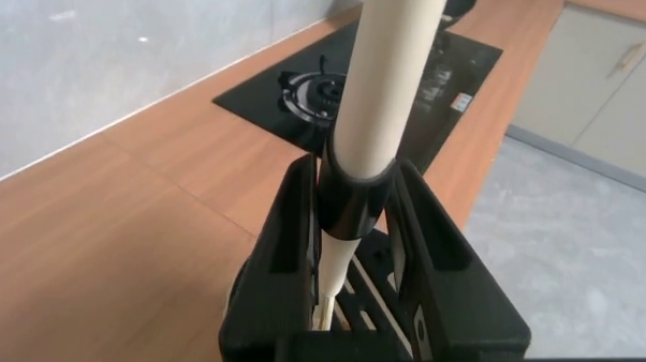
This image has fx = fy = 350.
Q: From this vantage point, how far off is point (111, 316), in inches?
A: about 15.0 in
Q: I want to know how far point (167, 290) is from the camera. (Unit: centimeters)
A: about 40.8 cm
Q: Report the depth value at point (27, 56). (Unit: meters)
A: about 0.462 m
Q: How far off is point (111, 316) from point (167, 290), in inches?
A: about 2.4 in
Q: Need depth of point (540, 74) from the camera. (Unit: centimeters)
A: about 163.3 cm
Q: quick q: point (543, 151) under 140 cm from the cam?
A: no
